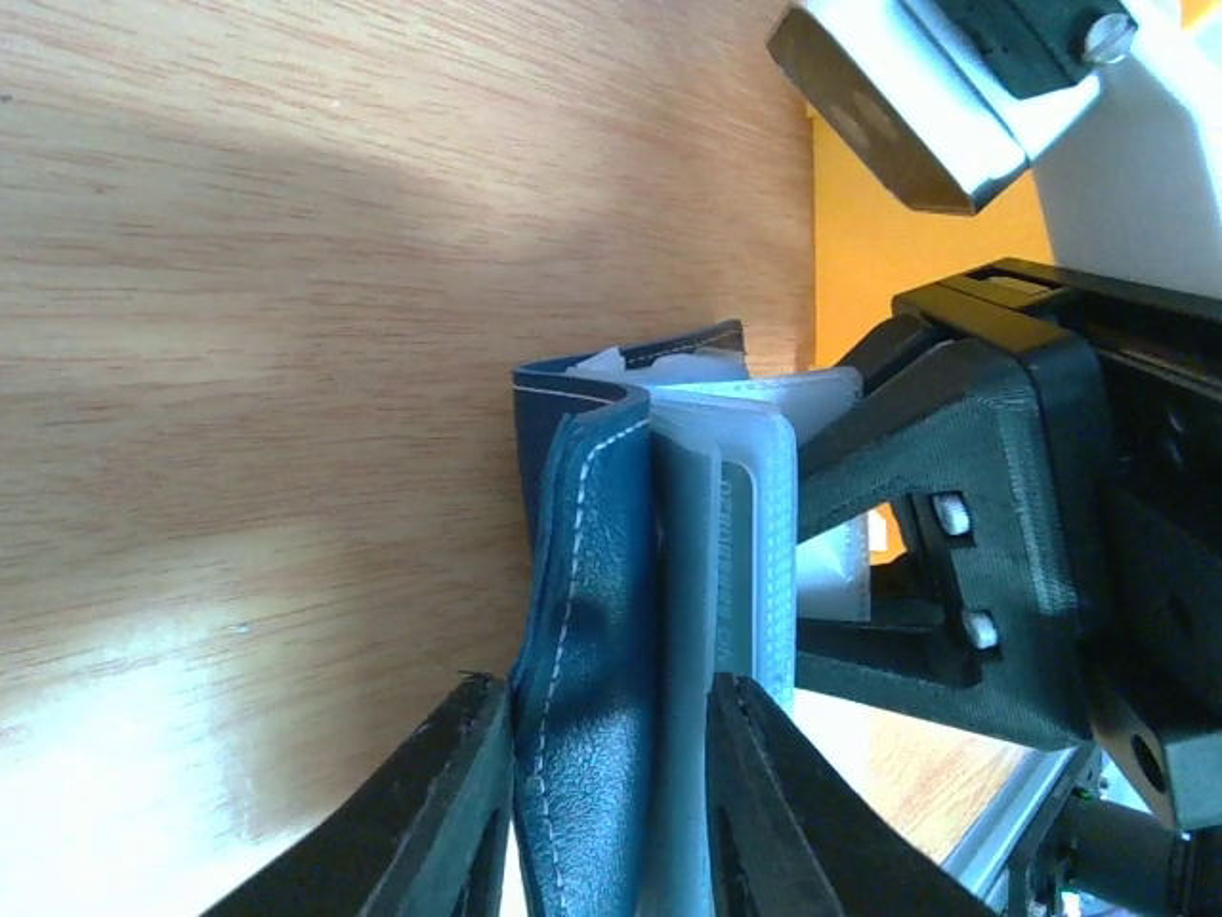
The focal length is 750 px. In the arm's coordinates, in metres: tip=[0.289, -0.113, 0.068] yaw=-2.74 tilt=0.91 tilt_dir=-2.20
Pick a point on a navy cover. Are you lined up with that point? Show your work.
Navy cover: at (594, 633)
Spot straight below the gripper: (610, 717)
Gap right in the picture ≈ -0.004 m
Gap up in the picture ≈ 0.013 m
Picture right, in the arm's axes = (cos(yaw), sin(yaw)) = (cos(-2.74), sin(-2.74)) = (-0.920, -0.391)
Picture up, in the arm's axes = (-sin(yaw), cos(yaw)) = (0.391, -0.920)
Move = gap right * picture right + gap up * picture up = -0.004 * (-0.920, -0.391) + 0.013 * (0.391, -0.920) = (0.009, -0.010) m
Target = tip + move = (0.289, -0.113) + (0.009, -0.010) = (0.298, -0.123) m
Distance to move = sqrt(0.009^2 + (-0.010)^2) = 0.013 m
Lined up (within 0.02 m)? 0.013 < 0.02, so yes
